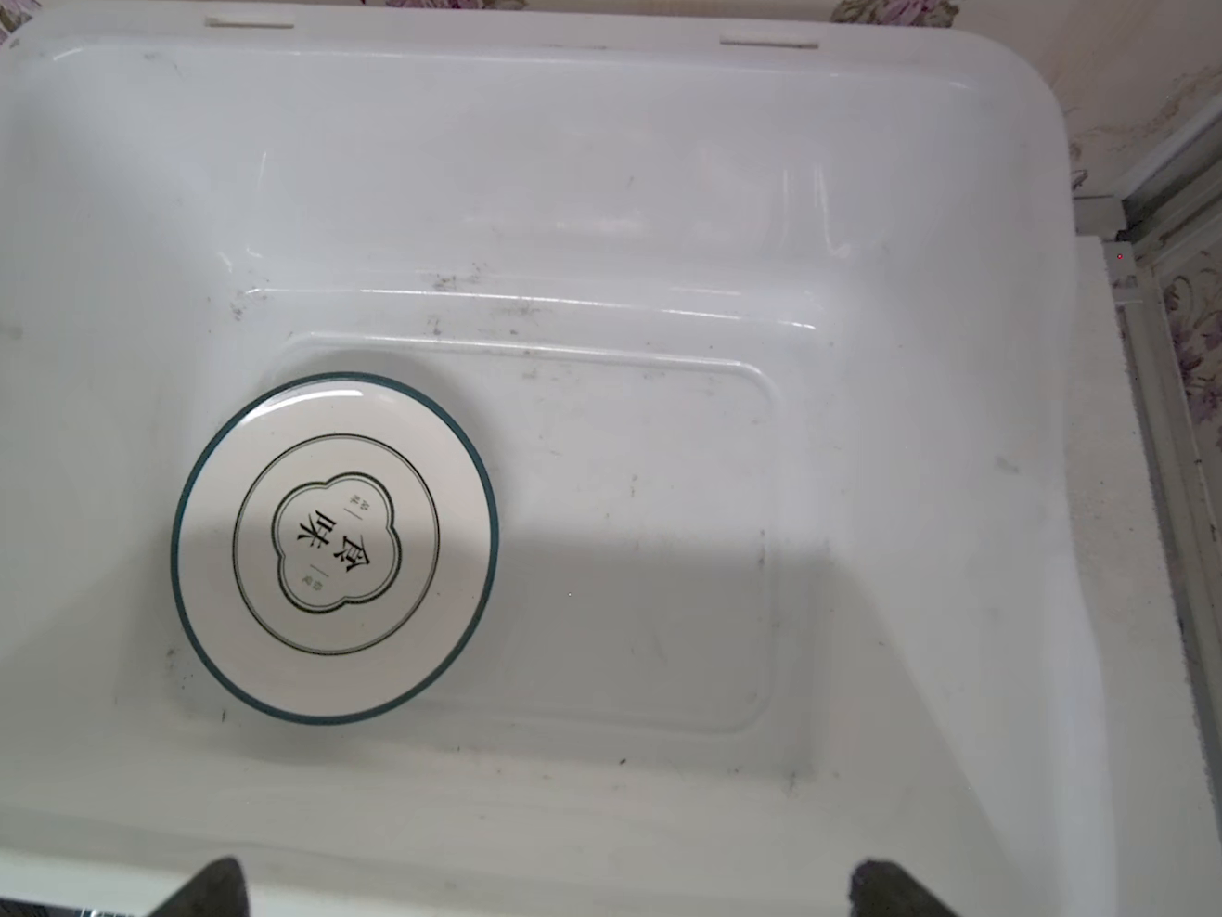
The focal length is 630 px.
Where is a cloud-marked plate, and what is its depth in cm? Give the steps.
Location: (332, 554)
Edges: (334, 375), (334, 722)
Span in pixels = 722 - 375 = 347 px
Real span ≈ 18.1 cm
Depth = focal length × real span / span in pixels = 630 × 18.1 / 347 = 32.9 cm
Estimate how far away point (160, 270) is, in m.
0.338
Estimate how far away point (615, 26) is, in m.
0.248
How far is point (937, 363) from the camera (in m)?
0.267
